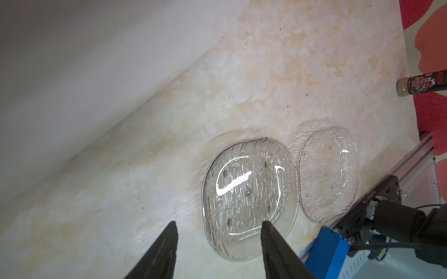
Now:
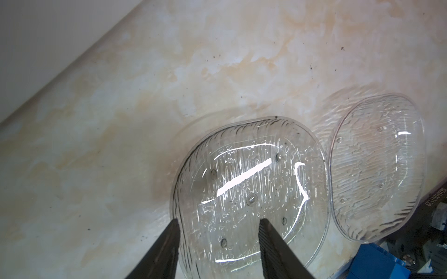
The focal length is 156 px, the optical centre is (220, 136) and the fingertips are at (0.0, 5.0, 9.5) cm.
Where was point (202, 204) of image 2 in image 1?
[217, 194]
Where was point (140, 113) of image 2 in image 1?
[182, 131]
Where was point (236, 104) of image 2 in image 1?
[241, 128]
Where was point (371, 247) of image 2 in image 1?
[326, 230]
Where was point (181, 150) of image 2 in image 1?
[206, 156]
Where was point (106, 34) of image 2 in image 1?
[167, 81]
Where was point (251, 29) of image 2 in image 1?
[252, 81]
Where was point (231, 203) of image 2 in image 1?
[235, 194]
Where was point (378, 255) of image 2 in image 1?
[330, 235]
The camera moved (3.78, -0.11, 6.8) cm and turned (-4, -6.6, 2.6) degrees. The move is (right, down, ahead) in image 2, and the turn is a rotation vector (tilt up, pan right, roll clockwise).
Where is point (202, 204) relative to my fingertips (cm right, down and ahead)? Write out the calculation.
Same point in image 1: (217, 194)
Lens distortion: small
Without the rotation = (217, 194) rotated by (4, 6.6, -2.6) degrees = (237, 182)
Shift in x = 237 − 202 = 35 px
Pixels from centre = 237 − 220 = 17 px
Depth = (focal length × move right − pixels from centre × move ahead) ÷ shift = (156 × 3.78 − 17 × 6.8) ÷ 35 = (589.68 − 115.6) ÷ 35 = 474.08 ÷ 35 = 13.5 cm
Right of the camera ≈ -1.6 cm
Down from the camera ≈ 5.5 cm
Offset = (right, down, depth) − fingertips = (-1.6, 5.5, 13.5) − (0.0, 5.0, 9.5) = (-1.6, 0.5, 4.0) cm
Between the fingers? no
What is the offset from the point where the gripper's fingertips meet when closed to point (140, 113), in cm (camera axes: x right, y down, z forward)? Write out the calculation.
Same point in image 1: (182, 131)
Lens distortion: small
Without the rotation = (182, 131) rotated by (4, 6.6, -2.6) degrees = (200, 122)
Shift in x = 200 − 140 = 60 px
Pixels from centre = 200 − 220 = -20 px
Depth = (focal length × move right − pixels from centre × move ahead) ÷ shift = (156 × 3.78 − (-20) × 6.8) ÷ 60 = (589.68 − (-136)) ÷ 60 = 725.68 ÷ 60 = 12.1 cm
Right of the camera = (x − centre x) × depth ÷ focal length = (140 − 220) × 12.1 ÷ 156 = -6.2 cm
Down from the camera = (y − centre y) × depth ÷ focal length = (113 − 136) × 12.1 ÷ 156 = -1.8 cm
Offset = (right, down, depth) − fingertips = (-6.2, -1.8, 12.1) − (0.0, 5.0, 9.5) = (-6.2, -6.8, 2.6) cm
Between the fingers? no
